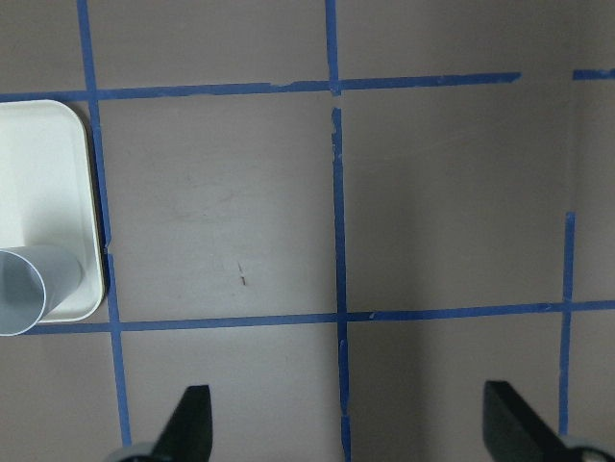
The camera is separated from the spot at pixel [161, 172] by 45.3 centimeters.
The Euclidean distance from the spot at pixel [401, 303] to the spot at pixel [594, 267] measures 20.9 centimeters.
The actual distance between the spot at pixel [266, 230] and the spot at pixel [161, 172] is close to 12.1 centimeters.
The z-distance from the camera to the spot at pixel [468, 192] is 46.0 centimeters.
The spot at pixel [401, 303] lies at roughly 47.6 centimeters from the camera.
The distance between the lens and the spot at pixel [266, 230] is 46.3 centimeters.
